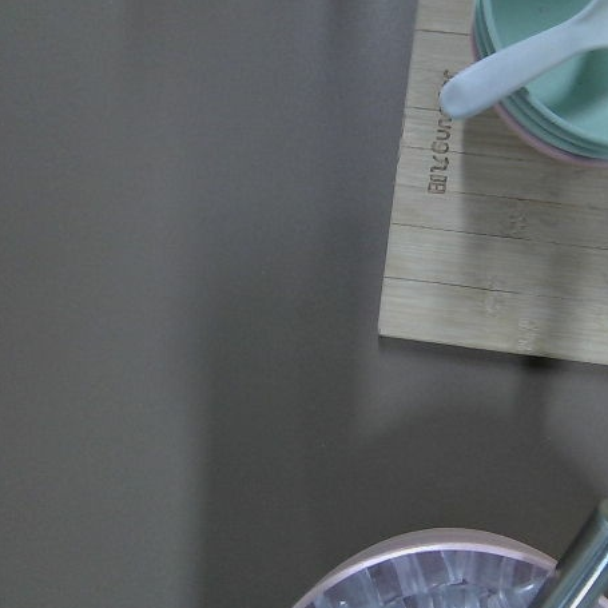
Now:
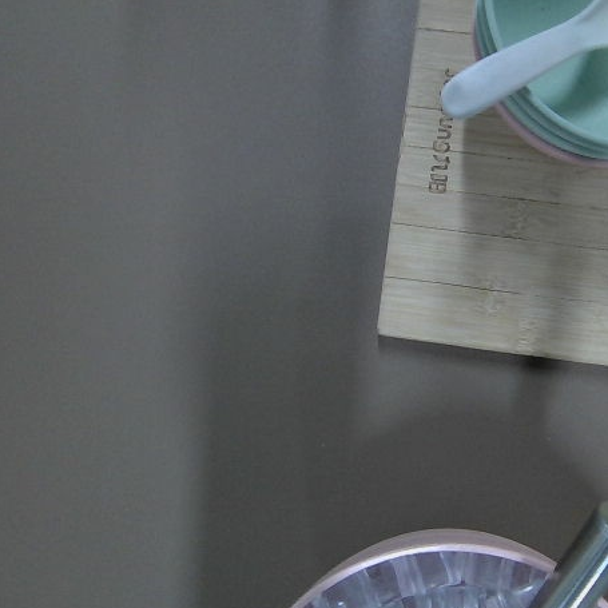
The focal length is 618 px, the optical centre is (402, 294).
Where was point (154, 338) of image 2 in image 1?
[155, 340]
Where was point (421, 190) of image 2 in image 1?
[420, 191]
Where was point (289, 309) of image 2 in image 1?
[289, 310]
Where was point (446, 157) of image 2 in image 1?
[446, 157]
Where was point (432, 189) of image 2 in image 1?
[431, 189]
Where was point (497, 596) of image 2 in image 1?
[498, 595]
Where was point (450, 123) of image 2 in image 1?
[449, 124]
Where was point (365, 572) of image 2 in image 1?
[366, 571]
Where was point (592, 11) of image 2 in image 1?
[590, 12]
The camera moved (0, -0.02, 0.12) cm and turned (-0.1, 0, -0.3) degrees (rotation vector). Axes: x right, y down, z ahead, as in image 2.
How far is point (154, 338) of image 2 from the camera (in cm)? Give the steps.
Match in image 1: (155, 340)
Lens distortion: small
Corrected for the turn = (155, 340) rotated by (0.1, 0, 0.3) degrees = (155, 338)
Parallax in x = 155 - 154 = 1 px, too small to triangulate
Estimated depth ~ 36.9 cm
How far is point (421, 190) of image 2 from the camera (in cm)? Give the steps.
Match in image 1: (420, 191)
Lens distortion: small
Corrected for the turn = (420, 191) rotated by (0.1, 0, 0.3) degrees = (421, 190)
Parallax in x = 421 - 421 = 0 px, too small to triangulate
Estimated depth ~ 35.6 cm
